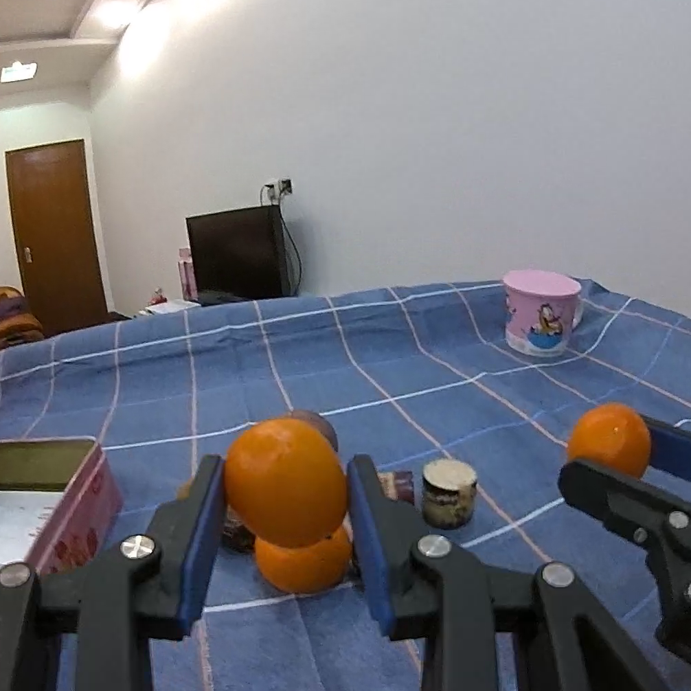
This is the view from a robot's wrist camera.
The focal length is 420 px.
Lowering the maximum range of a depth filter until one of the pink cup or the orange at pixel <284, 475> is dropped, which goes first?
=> The pink cup.
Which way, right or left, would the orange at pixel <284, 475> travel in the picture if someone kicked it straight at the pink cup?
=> Right.
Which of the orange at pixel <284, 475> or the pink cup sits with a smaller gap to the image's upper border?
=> The pink cup.
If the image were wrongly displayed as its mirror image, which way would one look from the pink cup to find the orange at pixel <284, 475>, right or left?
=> Right.
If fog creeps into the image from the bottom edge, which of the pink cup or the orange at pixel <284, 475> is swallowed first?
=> The orange.
